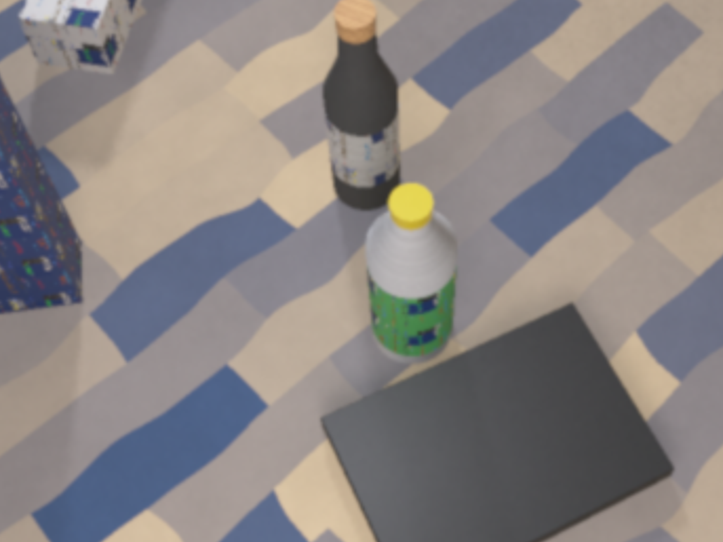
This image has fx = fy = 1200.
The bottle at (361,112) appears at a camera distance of 91.8 cm.
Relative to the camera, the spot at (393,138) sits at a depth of 96.7 cm.
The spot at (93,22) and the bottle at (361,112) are 29.7 cm apart.
